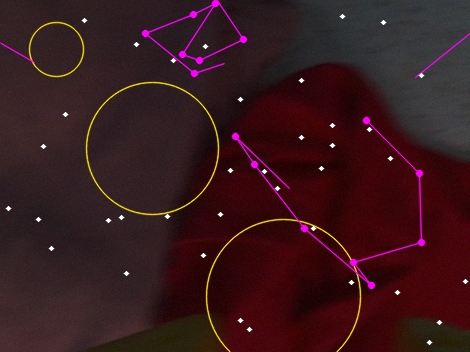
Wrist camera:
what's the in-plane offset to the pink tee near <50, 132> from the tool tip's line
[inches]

Translate 3.6 inches to the left and 0.6 inches up.

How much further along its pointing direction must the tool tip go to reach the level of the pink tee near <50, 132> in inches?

3.0 inches along the approach axis.

